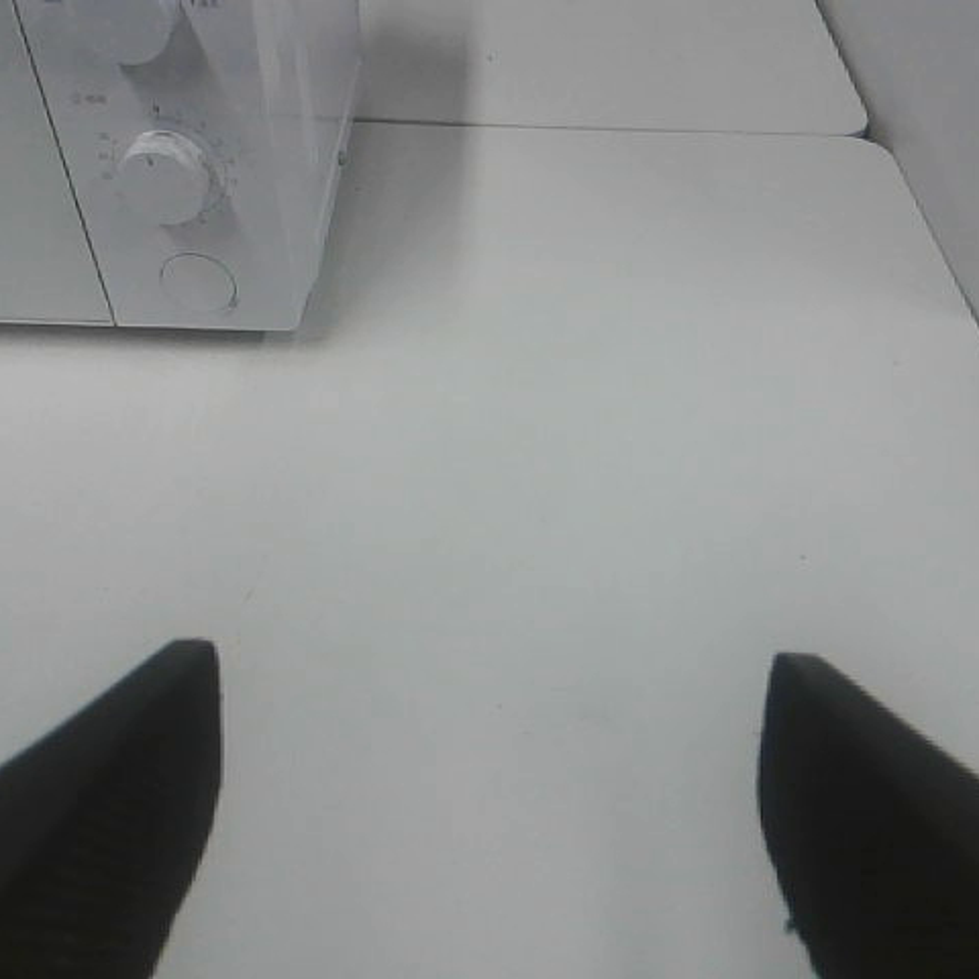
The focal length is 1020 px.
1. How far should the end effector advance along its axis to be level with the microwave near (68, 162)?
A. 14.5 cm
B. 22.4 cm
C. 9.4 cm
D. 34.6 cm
D
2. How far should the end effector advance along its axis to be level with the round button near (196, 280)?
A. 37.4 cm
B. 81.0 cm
A
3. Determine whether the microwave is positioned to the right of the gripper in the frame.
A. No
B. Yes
A
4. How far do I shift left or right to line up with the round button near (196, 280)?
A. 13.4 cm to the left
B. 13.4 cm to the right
A
